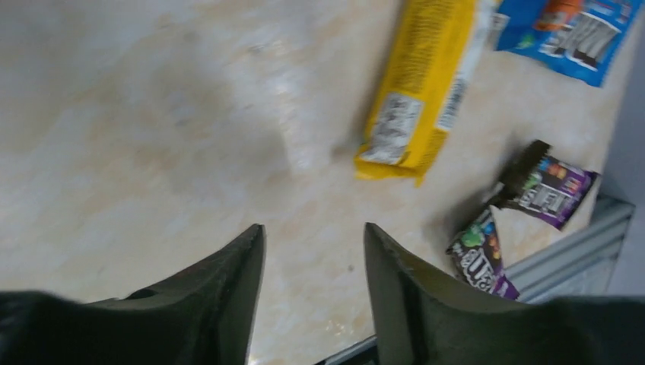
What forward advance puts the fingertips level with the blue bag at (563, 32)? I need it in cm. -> About 11.4 cm along the axis.
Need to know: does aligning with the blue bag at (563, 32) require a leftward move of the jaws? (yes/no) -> no
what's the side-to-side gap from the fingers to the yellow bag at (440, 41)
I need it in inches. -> Should be 2.7 in to the right.
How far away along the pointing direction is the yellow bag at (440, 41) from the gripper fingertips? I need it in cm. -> That'd be 9.3 cm.
